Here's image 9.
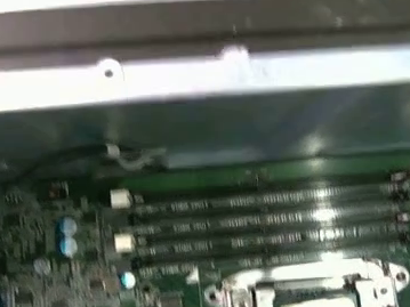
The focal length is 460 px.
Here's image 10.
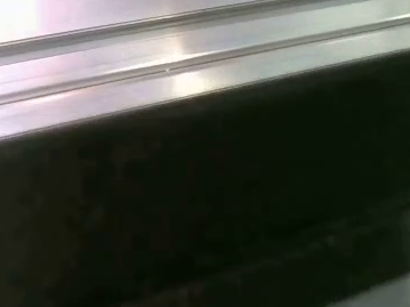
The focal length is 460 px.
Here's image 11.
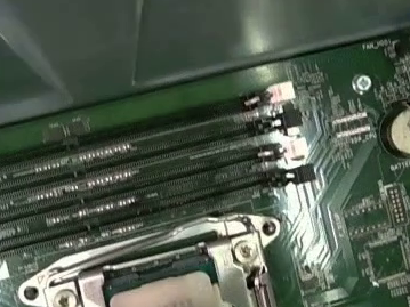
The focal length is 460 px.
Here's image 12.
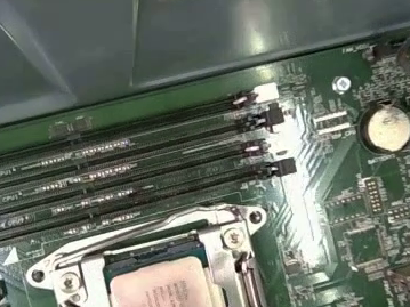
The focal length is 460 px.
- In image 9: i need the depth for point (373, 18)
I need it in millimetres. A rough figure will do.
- The camera is 87 mm from point (373, 18).
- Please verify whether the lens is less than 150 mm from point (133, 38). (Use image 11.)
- Yes
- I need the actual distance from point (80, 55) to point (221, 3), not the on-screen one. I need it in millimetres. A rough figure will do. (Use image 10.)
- Around 74 mm.
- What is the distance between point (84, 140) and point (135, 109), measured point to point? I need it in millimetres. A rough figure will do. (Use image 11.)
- Somewhere around 23 mm.
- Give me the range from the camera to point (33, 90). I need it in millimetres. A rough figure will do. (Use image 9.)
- About 78 mm from the camera.
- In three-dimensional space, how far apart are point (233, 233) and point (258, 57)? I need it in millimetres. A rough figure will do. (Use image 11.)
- I'd say 67 mm.
